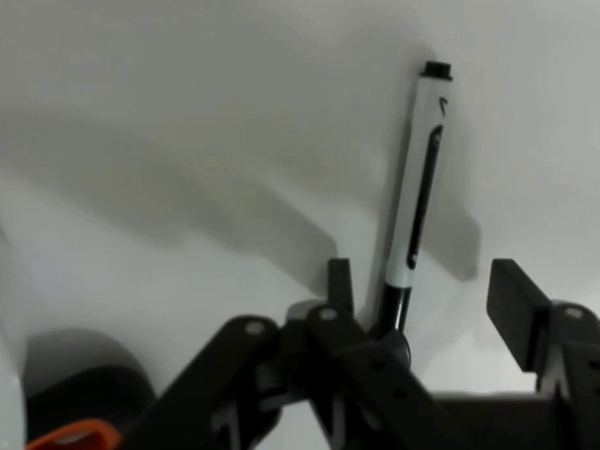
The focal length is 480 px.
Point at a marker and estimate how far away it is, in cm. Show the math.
Pixel: (434, 80)
Opposite edges: (390, 333), (438, 62)
Size in the image = √((438 - 390)² + (333 - 62)²) = 275 px
True size ≈ 9.3 cm
Depth = focal length · true size / size in the image = 480 · 9.3 / 275 = 16.2 cm
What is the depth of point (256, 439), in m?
0.113
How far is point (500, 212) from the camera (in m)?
0.169
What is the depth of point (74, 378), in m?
0.162
